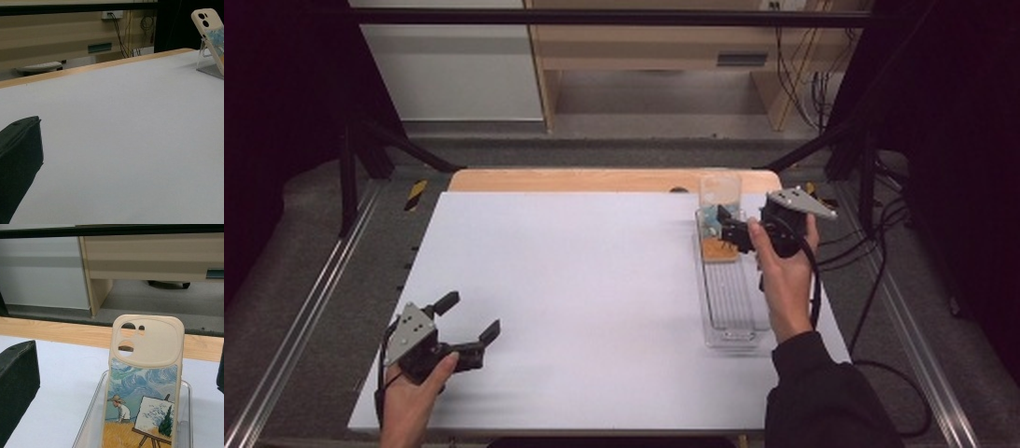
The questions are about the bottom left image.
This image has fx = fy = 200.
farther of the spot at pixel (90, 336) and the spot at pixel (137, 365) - the spot at pixel (90, 336)
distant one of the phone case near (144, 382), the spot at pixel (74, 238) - the spot at pixel (74, 238)
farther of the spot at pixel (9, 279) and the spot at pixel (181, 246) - the spot at pixel (9, 279)
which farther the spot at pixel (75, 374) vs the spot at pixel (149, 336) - the spot at pixel (75, 374)
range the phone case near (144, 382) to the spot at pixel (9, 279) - 68.8 inches
